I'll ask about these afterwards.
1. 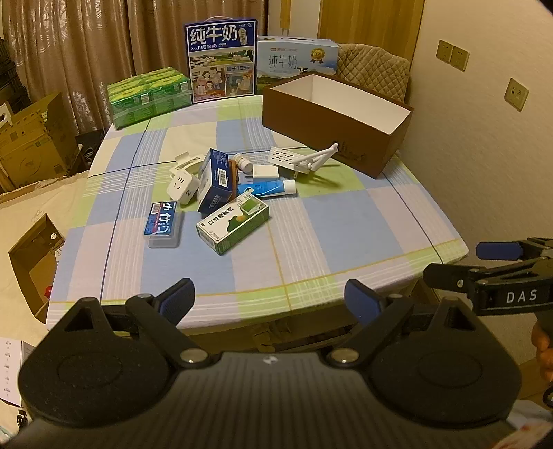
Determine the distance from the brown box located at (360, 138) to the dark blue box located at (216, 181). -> 308 mm
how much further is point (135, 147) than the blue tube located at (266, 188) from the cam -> 125 mm
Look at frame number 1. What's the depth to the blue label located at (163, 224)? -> 386 mm
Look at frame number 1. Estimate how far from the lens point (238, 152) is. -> 585 mm
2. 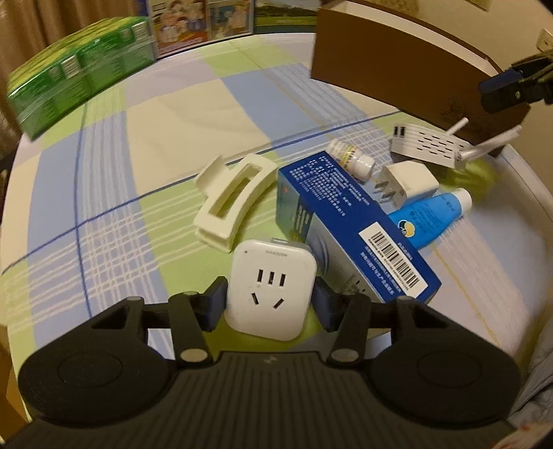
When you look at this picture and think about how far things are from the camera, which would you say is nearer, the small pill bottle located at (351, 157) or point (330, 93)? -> the small pill bottle located at (351, 157)
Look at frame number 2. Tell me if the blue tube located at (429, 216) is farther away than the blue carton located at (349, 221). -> yes
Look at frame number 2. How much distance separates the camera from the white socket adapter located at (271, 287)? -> 129 mm
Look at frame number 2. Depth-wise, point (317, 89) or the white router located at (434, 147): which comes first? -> the white router located at (434, 147)
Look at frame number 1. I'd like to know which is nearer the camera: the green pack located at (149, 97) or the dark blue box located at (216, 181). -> the dark blue box
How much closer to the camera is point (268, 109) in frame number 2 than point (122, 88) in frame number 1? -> 376 mm
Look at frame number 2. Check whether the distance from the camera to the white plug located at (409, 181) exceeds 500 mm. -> no
